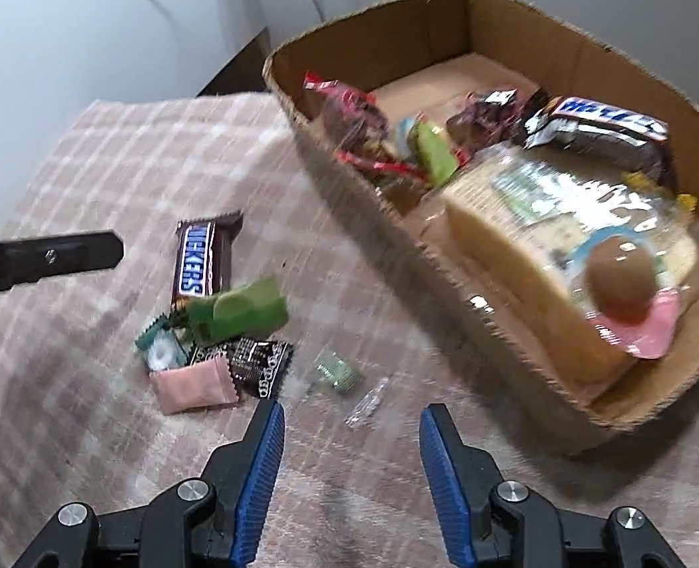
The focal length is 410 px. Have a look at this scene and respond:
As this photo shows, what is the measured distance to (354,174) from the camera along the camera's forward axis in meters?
0.151

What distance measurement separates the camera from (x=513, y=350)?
109 millimetres

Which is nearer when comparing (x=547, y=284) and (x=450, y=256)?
(x=547, y=284)

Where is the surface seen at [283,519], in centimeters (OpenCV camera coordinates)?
(-2.8, 10.0, 15.3)

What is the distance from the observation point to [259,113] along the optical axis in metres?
0.292

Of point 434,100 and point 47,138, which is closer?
point 434,100

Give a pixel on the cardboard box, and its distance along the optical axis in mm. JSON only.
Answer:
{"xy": [598, 401], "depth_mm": 138}

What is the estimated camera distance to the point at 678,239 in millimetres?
135

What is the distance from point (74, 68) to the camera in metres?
0.371

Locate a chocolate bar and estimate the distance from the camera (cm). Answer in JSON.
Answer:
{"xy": [598, 131], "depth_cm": 14.4}

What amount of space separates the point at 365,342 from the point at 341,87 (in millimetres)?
137

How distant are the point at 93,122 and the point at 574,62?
17.82 inches

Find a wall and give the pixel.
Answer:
(46, 21)

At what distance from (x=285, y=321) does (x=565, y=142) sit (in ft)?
0.514

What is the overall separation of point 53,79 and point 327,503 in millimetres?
522

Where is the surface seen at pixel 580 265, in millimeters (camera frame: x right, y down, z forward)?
(82, -8, 130)

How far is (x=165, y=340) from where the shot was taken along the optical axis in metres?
0.205

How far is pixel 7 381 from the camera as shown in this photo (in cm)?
22.0

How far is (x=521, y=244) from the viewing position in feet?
0.502

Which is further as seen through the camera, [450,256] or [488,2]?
[488,2]

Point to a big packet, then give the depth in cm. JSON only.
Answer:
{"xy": [512, 234], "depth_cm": 15.6}
